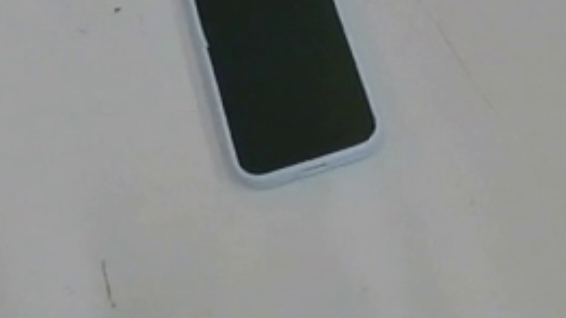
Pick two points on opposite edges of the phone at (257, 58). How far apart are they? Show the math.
Physical size ≈ 7.2 cm
Edge pixels: (210, 73), (344, 31)
Size in pixels = √((344 - 210)² + (73 - 31)²) = 140 px
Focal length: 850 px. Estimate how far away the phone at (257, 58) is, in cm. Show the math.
Distance = focal length × physical size / size in pixels = 850 × 7.2 / 140 = 43.7 cm
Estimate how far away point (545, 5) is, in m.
0.446
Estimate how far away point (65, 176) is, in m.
0.424
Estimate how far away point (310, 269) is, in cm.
39.9
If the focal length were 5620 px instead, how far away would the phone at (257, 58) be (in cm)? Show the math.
Distance = focal length × physical size / size in pixels = 5620 × 7.2 / 140 = 289.0 cm
